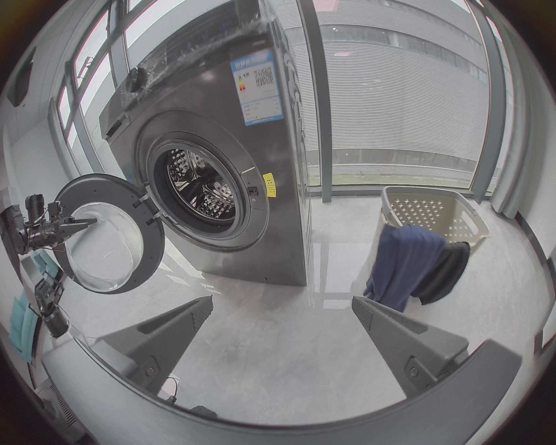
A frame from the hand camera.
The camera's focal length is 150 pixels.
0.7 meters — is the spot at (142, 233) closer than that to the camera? Yes
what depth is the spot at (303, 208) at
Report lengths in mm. The spot at (303, 208) sits about 362 millimeters away.
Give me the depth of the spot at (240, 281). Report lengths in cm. It's about 68.2 centimeters away.
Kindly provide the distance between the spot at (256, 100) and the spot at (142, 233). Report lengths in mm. About 546 millimeters.
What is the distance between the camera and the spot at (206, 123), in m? I'd say 0.238 meters.
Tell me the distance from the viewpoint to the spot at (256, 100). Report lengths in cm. About 19.7 centimeters.
